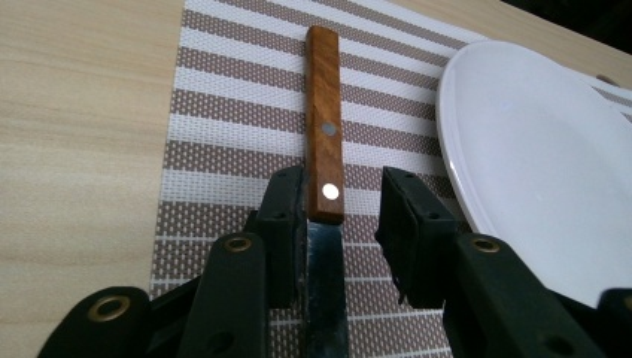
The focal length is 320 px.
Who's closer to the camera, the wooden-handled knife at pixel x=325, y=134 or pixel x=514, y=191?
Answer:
wooden-handled knife at pixel x=325, y=134
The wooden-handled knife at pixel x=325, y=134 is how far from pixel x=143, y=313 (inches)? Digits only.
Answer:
3.2
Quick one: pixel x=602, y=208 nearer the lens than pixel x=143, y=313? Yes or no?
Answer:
No
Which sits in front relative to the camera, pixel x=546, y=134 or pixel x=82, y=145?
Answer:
pixel x=82, y=145
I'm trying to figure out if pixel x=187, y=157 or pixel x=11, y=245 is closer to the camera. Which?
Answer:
pixel x=11, y=245
